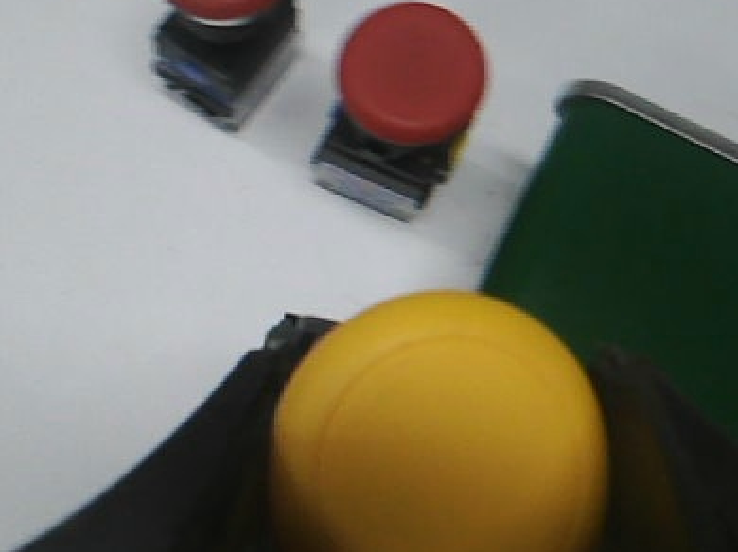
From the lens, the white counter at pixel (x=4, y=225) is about 11.2 in away.
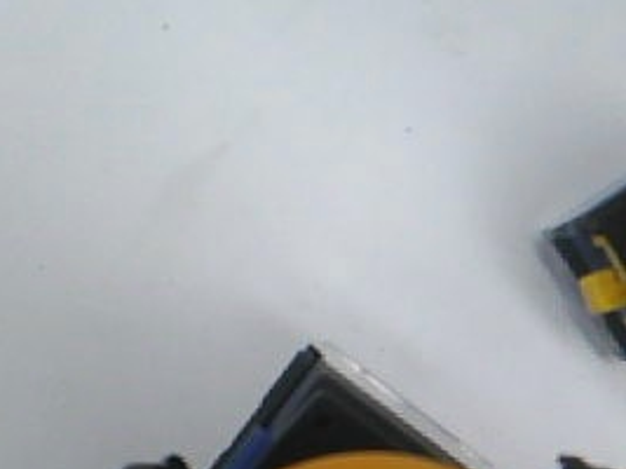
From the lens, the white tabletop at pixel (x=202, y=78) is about 8.3 in away.
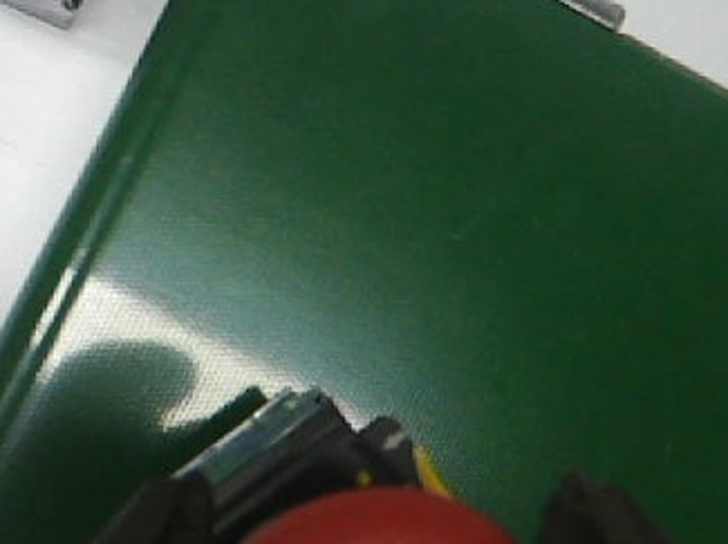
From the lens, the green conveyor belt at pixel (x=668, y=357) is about 8.4 in away.
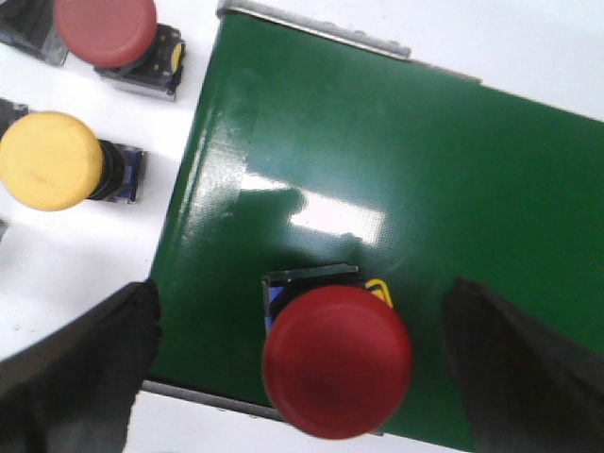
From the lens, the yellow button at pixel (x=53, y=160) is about 7.0 in away.
